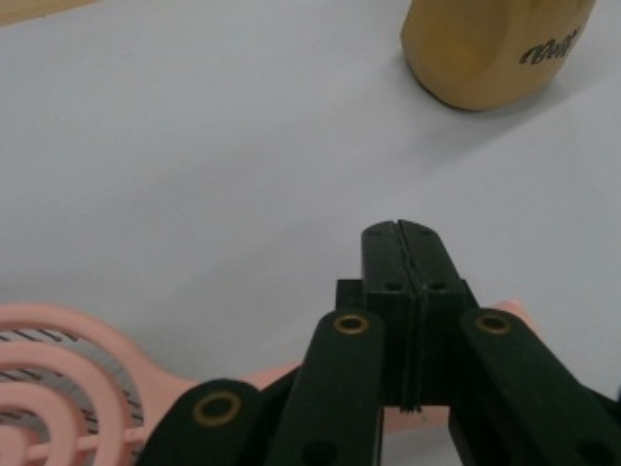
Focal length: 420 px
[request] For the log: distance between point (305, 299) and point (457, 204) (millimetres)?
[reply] about 75 mm
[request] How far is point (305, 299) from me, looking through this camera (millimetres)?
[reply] about 152 mm
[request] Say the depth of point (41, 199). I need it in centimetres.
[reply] about 17.7 cm
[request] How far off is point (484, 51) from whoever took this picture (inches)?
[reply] about 6.7 in
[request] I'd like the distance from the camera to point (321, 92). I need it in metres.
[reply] about 0.207 m
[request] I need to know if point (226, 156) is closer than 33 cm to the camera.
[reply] yes
